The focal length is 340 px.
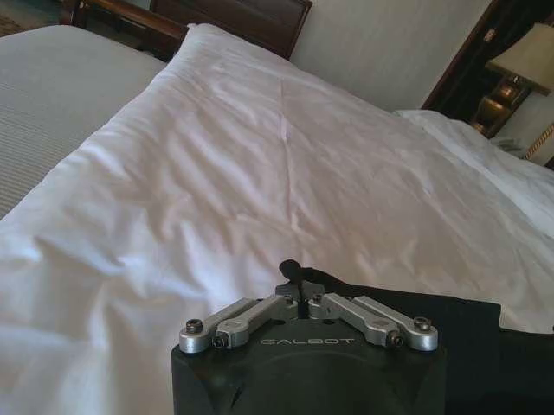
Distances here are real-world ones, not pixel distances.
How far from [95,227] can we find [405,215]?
53.9 cm

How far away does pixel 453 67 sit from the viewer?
10.859ft

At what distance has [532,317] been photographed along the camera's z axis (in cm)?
56.0

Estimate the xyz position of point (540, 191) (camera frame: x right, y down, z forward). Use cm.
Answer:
(85.1, -6.9, 110.3)

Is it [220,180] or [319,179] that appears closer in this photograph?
[220,180]

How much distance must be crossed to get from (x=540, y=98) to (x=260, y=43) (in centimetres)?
207.7

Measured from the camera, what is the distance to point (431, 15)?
3.140 meters

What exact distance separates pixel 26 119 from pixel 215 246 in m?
0.620

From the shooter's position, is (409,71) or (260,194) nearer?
(260,194)

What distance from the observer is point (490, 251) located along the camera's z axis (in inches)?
28.83

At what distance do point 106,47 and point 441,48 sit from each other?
10.457 feet

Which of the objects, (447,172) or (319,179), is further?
(447,172)

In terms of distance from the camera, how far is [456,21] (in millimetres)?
3176

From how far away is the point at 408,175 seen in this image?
0.857m

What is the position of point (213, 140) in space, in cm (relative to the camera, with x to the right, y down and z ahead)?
(-11.2, -12.4, 58.4)

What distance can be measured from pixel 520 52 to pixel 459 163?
147.6 cm

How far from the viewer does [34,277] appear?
0.263 metres

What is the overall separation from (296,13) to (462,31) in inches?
67.49

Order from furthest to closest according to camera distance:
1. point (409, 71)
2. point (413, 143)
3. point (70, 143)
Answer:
1. point (409, 71)
2. point (413, 143)
3. point (70, 143)

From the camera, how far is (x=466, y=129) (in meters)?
1.694

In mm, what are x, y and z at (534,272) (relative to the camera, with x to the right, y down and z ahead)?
(556, 131, 738)

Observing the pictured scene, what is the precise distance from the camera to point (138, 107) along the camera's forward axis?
58.1 centimetres

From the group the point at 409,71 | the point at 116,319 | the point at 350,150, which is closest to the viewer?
the point at 116,319
